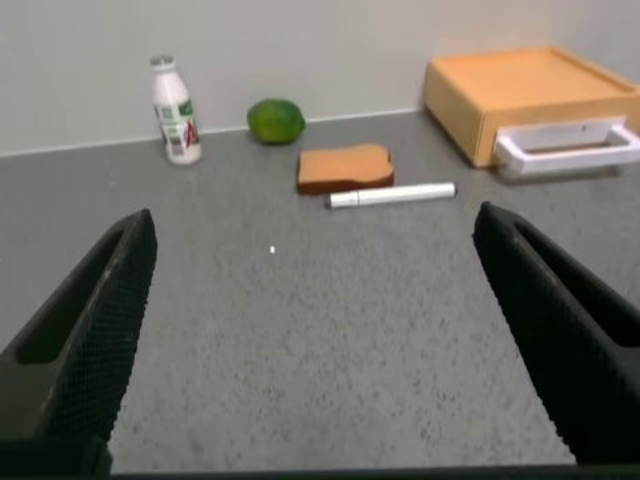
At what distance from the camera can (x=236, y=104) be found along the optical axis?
67.2cm

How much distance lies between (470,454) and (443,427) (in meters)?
0.022

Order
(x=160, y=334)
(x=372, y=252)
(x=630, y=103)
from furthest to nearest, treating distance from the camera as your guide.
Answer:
(x=630, y=103), (x=372, y=252), (x=160, y=334)

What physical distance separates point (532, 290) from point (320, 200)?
429 mm

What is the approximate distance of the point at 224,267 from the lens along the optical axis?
0.429 m

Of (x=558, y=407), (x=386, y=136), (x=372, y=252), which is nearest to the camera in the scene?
(x=558, y=407)

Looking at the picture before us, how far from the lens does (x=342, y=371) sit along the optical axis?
13.09 inches

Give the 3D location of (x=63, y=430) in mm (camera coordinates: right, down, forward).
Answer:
(-41, 30, 64)

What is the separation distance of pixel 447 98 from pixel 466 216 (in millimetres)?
215

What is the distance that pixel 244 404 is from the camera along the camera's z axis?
31.1 centimetres

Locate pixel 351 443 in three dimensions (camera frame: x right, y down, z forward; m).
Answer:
(0.020, 0.135, 0.288)

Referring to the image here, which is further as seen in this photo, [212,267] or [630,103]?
[630,103]

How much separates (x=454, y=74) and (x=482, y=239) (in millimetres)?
568

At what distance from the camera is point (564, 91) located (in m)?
0.559

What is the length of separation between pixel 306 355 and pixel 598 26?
0.675 metres

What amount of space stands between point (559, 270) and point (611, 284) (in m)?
0.364

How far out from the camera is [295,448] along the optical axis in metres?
0.286

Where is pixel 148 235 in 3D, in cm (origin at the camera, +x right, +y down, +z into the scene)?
(-4.5, -0.1, 10.9)

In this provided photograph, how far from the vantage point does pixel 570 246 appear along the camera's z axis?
17.26 inches

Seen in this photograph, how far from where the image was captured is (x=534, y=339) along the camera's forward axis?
0.096 m

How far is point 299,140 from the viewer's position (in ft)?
2.127

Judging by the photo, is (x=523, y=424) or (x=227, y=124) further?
(x=227, y=124)
